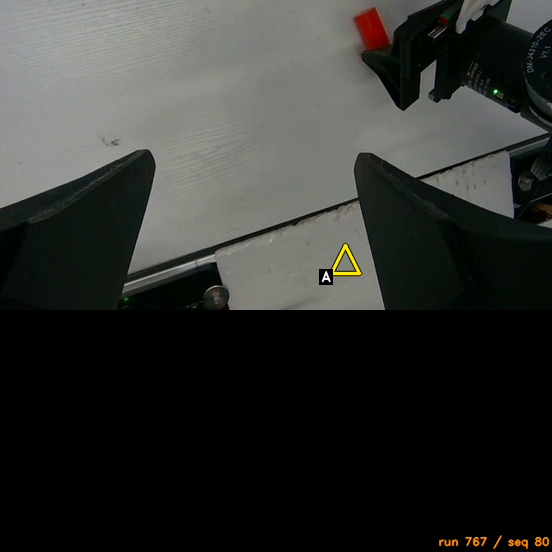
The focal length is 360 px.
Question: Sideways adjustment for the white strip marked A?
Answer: 10.1 cm right

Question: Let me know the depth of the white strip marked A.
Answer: Roughly 43.7 cm

